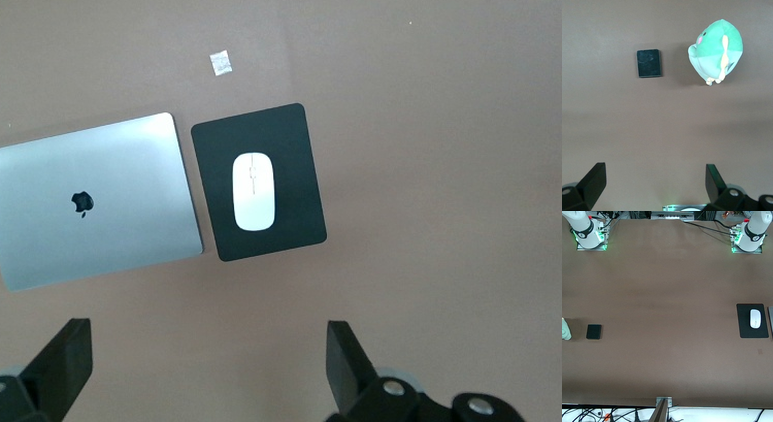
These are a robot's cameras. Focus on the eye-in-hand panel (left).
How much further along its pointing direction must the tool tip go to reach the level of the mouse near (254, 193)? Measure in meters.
Close to 0.407 meters.
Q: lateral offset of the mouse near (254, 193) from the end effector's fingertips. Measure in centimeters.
For the mouse near (254, 193): 3.8 centimeters to the right.
